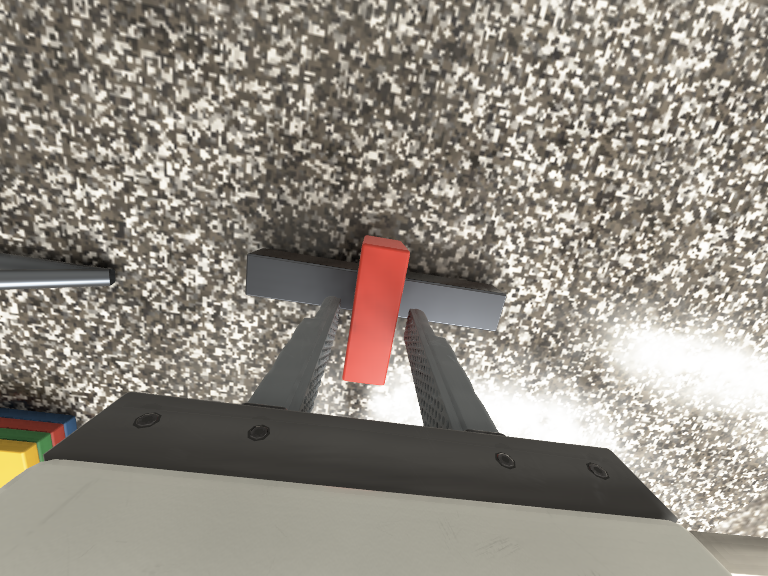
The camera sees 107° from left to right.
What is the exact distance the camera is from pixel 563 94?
0.772ft

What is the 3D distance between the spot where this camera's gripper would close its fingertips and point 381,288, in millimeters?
36

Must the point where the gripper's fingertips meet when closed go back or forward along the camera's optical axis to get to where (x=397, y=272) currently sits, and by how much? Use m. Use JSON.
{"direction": "back", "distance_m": 0.031}

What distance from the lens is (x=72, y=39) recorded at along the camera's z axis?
214 millimetres

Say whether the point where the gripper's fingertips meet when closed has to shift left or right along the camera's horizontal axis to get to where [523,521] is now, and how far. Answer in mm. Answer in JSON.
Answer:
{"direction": "right", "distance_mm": 34}

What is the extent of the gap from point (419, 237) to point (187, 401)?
8.74 inches

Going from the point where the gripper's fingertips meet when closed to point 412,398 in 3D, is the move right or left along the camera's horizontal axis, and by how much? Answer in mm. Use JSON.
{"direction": "right", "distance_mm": 39}

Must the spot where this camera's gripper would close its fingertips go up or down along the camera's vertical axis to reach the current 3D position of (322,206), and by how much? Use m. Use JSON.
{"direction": "up", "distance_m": 0.094}

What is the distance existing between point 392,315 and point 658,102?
11.42 inches

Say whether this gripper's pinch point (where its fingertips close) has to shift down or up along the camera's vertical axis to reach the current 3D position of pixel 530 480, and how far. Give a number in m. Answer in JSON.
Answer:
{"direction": "down", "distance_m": 0.022}

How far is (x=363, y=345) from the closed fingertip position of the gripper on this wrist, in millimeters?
25

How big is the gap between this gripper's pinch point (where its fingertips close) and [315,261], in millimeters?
75

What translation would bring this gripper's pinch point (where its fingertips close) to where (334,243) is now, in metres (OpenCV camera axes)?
(-0.038, -0.063, 0.054)

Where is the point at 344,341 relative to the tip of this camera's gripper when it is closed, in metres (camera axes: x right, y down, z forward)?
(-0.032, 0.032, 0.081)

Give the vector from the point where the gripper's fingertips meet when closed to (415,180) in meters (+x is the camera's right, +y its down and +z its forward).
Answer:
(0.035, -0.116, 0.042)

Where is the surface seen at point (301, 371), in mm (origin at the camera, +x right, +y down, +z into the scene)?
(-31, 32, 108)

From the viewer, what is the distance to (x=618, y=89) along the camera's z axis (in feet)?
0.773

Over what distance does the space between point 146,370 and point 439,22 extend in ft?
1.345

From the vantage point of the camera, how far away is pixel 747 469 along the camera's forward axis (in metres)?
0.354

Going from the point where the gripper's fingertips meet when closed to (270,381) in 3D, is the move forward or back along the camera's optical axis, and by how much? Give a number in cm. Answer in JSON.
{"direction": "back", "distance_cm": 10.8}
